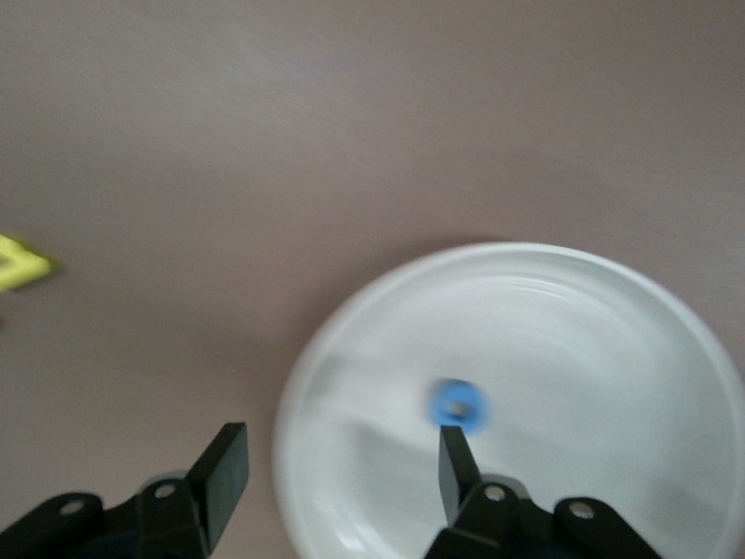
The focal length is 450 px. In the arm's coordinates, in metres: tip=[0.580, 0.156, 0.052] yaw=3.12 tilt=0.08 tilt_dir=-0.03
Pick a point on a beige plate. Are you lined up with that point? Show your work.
Beige plate: at (607, 315)
Going straight down, the gripper lands at: (360, 395)
Gap right in the image ≈ 0.110 m
Gap up in the image ≈ 0.040 m
Image right, in the arm's axes = (cos(yaw), sin(yaw)) = (cos(3.12), sin(3.12)) = (-1.000, 0.022)
Image up, in the arm's axes = (-sin(yaw), cos(yaw)) = (-0.022, -1.000)
Move = gap right × image right + gap up × image up = 0.110 × (-1.000, 0.022) + 0.040 × (-0.022, -1.000) = (-0.111, -0.038) m
Goal = tip + move = (0.580, 0.156) + (-0.111, -0.038) = (0.469, 0.118) m
Length of the move = √((-0.111)² + (-0.038)²) = 0.117 m
Lined up (within 0.02 m)? 0.117 ≥ 0.02, so no
